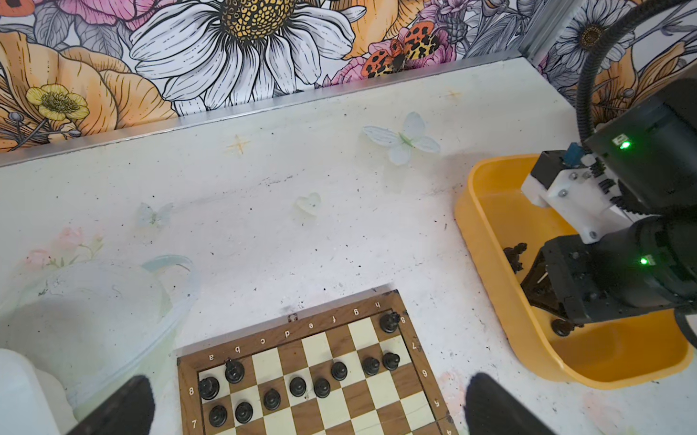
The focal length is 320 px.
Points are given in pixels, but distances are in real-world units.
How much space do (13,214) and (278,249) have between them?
0.321 m

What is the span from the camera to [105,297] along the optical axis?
0.322 m

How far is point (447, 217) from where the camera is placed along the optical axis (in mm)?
455

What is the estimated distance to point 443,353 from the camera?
36.5 cm

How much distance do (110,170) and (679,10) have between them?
844mm

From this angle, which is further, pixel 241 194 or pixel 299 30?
pixel 299 30

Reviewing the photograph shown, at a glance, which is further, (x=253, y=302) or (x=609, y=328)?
(x=609, y=328)

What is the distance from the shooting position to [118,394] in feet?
0.254

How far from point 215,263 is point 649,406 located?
1.603 ft

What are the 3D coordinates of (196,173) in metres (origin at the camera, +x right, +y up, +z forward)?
(-0.208, 0.056, 0.416)

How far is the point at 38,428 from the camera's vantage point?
258 mm

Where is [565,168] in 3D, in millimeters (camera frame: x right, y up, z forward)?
(197, 43, 322)

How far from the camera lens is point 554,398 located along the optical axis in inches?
14.41

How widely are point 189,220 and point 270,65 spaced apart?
25.6cm

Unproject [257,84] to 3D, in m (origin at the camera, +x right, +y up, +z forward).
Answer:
(-0.149, 0.199, 0.500)

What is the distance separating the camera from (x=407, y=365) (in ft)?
1.106

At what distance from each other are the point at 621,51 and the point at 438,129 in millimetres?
353

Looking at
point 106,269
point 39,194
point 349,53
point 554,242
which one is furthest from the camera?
point 349,53

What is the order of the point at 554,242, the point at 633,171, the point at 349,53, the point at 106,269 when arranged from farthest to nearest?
1. the point at 349,53
2. the point at 106,269
3. the point at 554,242
4. the point at 633,171

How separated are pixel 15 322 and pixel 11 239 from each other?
0.097 m

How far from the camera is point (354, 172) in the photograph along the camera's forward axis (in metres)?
0.464

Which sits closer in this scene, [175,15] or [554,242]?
[554,242]

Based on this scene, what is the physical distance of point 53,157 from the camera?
0.388 m
